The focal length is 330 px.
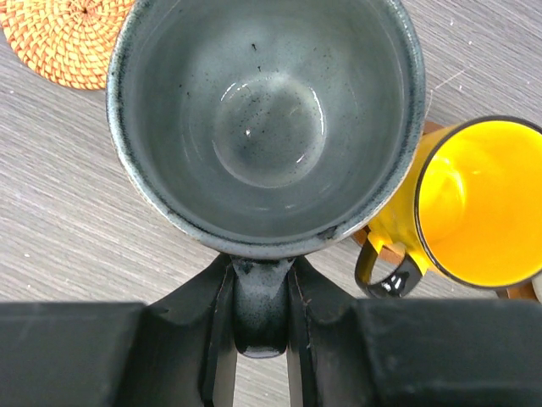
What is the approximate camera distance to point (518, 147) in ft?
0.582

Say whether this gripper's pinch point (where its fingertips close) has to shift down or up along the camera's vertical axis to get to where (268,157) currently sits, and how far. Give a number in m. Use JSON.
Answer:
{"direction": "up", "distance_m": 0.036}

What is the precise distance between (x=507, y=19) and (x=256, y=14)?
0.859 feet

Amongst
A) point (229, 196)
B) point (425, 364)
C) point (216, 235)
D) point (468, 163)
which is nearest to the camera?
point (425, 364)

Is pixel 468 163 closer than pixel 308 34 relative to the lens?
No

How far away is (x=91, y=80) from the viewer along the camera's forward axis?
0.751 ft

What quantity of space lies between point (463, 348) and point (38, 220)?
0.897 feet

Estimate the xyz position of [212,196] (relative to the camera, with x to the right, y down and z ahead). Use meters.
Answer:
(-0.018, -0.004, 0.114)

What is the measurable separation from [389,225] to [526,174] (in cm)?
7.9

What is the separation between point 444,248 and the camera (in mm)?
227

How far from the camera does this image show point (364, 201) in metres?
0.090

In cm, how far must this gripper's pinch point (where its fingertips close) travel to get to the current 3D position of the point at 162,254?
12.2

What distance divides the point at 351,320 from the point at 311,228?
0.179ft

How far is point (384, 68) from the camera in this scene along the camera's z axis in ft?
0.314

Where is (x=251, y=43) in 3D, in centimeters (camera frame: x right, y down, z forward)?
(-0.5, -5.4, 11.0)

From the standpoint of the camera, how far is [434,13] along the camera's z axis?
25.3 cm

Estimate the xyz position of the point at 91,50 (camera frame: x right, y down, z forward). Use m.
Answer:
(-0.121, -0.108, 0.227)

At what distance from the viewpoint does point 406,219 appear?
172mm

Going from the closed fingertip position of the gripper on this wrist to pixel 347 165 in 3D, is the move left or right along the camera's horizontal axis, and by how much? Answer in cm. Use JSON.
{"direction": "right", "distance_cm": 2.9}

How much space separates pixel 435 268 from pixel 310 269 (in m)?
0.096

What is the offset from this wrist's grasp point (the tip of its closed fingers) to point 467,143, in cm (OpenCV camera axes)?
(12.7, -5.7, 5.5)

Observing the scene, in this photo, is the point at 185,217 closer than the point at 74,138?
Yes

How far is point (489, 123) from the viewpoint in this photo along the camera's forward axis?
6.45 inches

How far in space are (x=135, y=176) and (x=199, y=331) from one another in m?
0.044

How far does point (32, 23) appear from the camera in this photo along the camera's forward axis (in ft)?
0.733

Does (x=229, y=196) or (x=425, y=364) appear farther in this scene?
(x=229, y=196)

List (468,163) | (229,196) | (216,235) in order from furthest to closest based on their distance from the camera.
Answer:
(468,163) > (229,196) > (216,235)
